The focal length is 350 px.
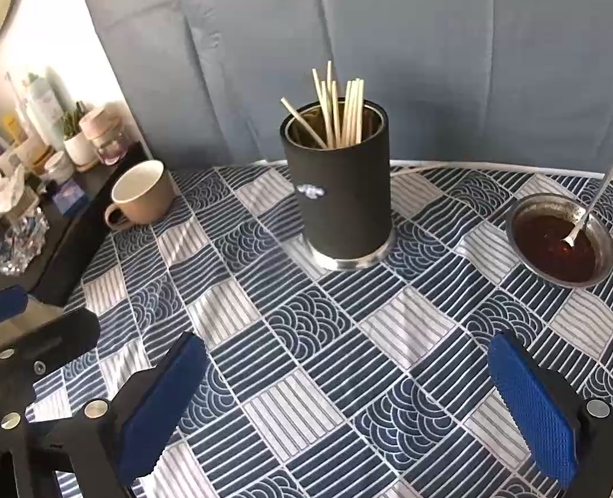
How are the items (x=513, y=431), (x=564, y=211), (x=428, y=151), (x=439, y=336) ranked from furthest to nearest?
(x=428, y=151)
(x=564, y=211)
(x=439, y=336)
(x=513, y=431)

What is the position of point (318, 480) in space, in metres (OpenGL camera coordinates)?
(0.005, -0.207, -0.266)

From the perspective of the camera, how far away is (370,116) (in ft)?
1.138

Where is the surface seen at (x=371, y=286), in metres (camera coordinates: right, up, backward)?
(0.073, -0.043, -0.390)

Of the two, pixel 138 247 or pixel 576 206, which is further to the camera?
pixel 138 247

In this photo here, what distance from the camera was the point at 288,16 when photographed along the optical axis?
14.50 inches

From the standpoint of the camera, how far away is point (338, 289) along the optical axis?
39.6 cm

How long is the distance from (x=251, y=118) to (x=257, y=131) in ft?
0.083

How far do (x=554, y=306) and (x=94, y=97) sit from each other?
797 mm

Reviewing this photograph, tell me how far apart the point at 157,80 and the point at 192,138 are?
0.121 m

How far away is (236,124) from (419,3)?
32.7 cm

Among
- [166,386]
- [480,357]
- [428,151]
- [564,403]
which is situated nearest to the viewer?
[564,403]

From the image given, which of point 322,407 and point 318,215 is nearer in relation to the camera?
point 322,407

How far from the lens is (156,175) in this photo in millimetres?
531

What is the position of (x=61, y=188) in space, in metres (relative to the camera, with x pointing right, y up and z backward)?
(-0.471, 0.107, -0.546)

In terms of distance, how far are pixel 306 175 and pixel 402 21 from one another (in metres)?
0.227

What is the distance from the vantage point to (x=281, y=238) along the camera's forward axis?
1.513ft

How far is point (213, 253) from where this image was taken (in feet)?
1.526

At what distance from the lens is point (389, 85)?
416 millimetres

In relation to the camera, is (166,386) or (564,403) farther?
(166,386)

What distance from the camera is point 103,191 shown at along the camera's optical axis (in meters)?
0.531

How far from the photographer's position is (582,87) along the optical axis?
0.321 metres

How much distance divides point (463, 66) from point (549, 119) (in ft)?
0.496
